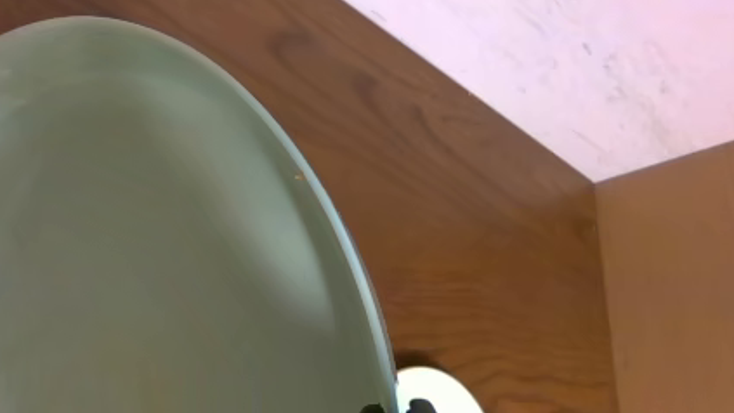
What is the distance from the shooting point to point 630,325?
0.733 metres

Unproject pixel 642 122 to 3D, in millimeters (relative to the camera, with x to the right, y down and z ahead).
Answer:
(345, -105, 699)

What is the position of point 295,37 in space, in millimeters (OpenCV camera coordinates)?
(-59, -140, 480)

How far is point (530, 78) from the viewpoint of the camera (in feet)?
2.075

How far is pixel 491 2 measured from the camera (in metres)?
0.534

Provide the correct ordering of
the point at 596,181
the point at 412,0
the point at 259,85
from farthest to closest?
the point at 596,181 → the point at 412,0 → the point at 259,85

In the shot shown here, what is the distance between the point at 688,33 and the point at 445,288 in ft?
1.157

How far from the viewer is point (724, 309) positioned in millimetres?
661

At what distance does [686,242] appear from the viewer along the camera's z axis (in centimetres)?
72.0

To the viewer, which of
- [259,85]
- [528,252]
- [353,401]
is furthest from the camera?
[528,252]

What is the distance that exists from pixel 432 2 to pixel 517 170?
0.245 meters

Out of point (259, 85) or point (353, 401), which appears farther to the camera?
point (259, 85)

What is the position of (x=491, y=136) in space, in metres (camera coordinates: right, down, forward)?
(0.148, -0.082, 0.667)

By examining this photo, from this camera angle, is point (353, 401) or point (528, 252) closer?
point (353, 401)

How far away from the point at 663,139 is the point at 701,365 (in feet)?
0.947

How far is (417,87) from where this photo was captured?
23.03 inches

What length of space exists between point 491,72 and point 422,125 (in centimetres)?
11.8

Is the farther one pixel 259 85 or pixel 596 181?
pixel 596 181

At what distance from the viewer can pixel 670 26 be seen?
554 millimetres

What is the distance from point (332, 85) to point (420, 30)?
0.134 meters

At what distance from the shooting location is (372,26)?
561mm

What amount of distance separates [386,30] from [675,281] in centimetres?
48.9

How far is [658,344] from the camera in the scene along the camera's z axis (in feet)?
2.300
